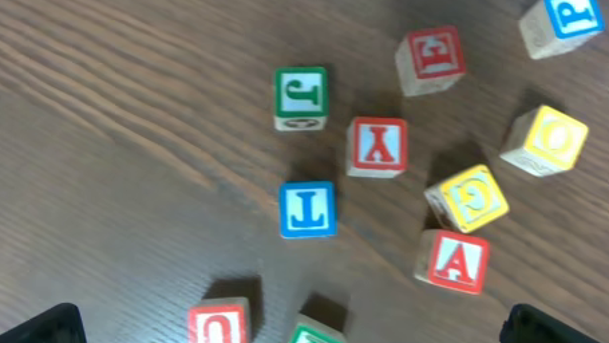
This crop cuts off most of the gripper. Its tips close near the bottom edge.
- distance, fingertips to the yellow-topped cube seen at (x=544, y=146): 21.5 cm.
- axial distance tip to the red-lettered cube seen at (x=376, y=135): 16.0 cm.
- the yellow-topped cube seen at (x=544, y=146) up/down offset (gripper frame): Down: 2.1 cm.
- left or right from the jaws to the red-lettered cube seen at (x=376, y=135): Right.
